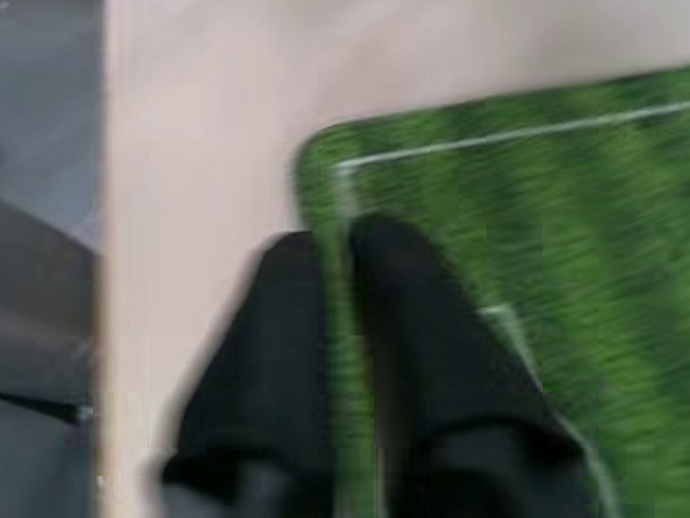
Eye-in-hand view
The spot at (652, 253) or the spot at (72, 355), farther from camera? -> spot at (72, 355)
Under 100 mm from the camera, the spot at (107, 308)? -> No.
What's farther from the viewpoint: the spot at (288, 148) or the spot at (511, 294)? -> spot at (288, 148)
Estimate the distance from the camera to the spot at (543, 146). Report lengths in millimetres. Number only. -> 189
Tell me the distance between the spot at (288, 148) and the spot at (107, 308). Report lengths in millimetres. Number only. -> 66
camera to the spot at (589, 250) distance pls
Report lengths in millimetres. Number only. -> 173
